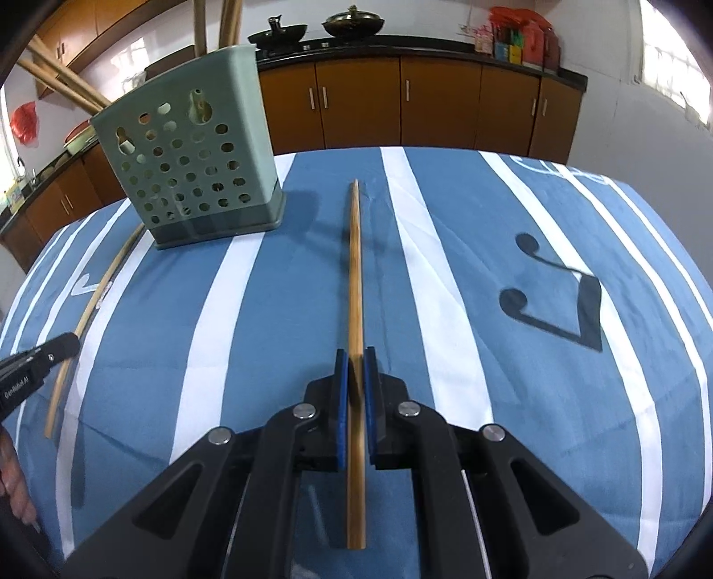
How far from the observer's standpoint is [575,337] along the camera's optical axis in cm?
12.7

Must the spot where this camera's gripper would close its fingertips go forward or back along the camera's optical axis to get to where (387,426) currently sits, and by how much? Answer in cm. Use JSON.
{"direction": "back", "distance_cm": 6.1}

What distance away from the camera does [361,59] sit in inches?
34.74

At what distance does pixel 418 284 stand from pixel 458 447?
4.32 inches

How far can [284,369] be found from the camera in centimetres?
13.1

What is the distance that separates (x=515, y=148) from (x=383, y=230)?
1.57 metres

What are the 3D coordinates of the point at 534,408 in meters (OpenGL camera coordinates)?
(0.089, -0.059, -0.106)

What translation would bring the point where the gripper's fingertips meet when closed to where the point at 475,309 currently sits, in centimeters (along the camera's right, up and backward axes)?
(6.8, 2.5, -1.8)

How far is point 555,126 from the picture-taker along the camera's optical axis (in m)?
1.07

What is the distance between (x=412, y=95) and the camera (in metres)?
1.03

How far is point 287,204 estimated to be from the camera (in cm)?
22.9

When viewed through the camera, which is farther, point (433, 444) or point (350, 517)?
point (350, 517)

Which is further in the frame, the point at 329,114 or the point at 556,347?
the point at 329,114

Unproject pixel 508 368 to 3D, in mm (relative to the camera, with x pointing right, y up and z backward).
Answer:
(79, -40, -122)

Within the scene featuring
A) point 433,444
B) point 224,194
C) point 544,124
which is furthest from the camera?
point 544,124

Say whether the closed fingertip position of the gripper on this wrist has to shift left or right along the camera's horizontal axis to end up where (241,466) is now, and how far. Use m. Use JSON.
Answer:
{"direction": "left", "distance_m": 0.031}

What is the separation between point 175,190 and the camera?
0.17m

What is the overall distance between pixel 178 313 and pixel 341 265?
0.12 metres

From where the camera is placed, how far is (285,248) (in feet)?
0.62

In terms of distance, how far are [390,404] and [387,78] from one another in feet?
4.38

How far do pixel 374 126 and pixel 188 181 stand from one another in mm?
1233

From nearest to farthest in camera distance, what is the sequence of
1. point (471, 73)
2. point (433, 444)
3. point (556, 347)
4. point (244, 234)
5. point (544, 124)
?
1. point (433, 444)
2. point (556, 347)
3. point (244, 234)
4. point (471, 73)
5. point (544, 124)

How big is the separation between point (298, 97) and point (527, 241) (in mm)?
1233

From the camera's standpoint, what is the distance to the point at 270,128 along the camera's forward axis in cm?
109.8

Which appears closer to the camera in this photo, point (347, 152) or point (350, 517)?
point (350, 517)

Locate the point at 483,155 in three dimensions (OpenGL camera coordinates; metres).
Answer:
(0.165, 0.174, -0.295)

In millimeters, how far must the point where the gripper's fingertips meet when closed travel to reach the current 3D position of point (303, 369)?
27
